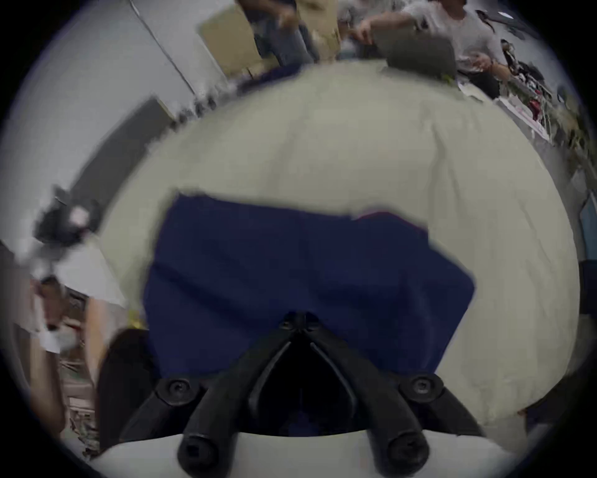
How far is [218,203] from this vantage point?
0.23 metres

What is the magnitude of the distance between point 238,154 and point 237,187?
0.318 ft

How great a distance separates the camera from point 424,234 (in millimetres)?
137

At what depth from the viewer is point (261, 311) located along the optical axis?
147 mm

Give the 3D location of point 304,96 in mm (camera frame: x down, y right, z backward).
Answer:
(-371, 15, -361)

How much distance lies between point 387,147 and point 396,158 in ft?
0.08

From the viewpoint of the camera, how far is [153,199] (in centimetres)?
34.5

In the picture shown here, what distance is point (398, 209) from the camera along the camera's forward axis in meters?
0.16

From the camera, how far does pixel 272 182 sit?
22.3 cm

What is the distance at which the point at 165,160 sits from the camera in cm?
47.3

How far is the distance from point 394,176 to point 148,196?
575 mm

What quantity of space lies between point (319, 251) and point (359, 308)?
0.06 metres

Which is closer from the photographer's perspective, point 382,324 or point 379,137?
point 382,324

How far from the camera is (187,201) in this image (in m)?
0.27

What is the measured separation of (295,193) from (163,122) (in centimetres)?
168.1

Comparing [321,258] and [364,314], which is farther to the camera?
[321,258]

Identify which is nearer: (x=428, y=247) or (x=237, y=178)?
(x=428, y=247)

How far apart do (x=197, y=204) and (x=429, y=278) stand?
309mm

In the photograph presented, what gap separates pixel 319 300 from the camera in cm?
13.8

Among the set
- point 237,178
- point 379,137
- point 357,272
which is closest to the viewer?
point 357,272

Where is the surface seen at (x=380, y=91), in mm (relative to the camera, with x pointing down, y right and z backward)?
(-344, 193, -289)

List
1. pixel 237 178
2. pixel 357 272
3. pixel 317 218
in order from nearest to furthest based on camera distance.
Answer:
pixel 357 272 < pixel 317 218 < pixel 237 178

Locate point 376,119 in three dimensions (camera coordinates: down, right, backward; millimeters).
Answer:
(-201, 132, -235)
